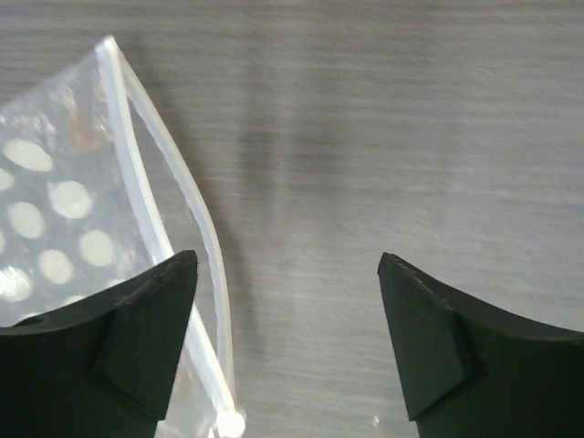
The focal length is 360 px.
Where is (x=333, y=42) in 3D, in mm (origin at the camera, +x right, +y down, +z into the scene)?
(25, -110, 223)

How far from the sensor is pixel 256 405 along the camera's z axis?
0.292m

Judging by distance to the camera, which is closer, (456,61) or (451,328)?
(451,328)

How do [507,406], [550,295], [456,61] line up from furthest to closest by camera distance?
[550,295]
[456,61]
[507,406]

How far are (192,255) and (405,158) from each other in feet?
0.510

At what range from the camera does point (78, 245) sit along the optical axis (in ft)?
0.903

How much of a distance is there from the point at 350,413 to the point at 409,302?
216 mm

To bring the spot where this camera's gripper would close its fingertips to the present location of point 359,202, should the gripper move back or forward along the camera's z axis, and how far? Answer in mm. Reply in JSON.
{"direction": "forward", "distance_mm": 95}

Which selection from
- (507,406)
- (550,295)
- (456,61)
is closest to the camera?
(507,406)

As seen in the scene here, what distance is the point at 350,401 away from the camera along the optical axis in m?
0.282

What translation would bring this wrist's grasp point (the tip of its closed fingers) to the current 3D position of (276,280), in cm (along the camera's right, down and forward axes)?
(-0.9, 2.8, 11.5)

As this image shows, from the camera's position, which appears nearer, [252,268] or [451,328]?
[451,328]

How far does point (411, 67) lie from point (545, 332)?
195 millimetres

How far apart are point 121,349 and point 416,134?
0.681 feet

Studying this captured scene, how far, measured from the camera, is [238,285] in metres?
0.268

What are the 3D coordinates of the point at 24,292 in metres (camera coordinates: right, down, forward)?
(-0.221, 0.061, 0.290)

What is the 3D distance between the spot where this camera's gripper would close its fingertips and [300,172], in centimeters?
10.7

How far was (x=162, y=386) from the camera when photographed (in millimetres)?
113

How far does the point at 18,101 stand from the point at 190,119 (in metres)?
0.128

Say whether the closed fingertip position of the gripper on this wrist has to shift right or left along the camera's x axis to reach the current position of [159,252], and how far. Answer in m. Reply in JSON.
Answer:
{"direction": "left", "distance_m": 0.068}

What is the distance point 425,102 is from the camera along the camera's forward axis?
22.6 cm

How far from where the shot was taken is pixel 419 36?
0.217m

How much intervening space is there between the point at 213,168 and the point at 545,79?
217 mm

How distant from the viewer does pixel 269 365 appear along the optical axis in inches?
11.11

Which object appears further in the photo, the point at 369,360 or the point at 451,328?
the point at 369,360

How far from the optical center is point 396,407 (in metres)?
0.279

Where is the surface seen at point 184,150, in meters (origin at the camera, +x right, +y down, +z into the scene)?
(-0.076, -0.048, 0.249)
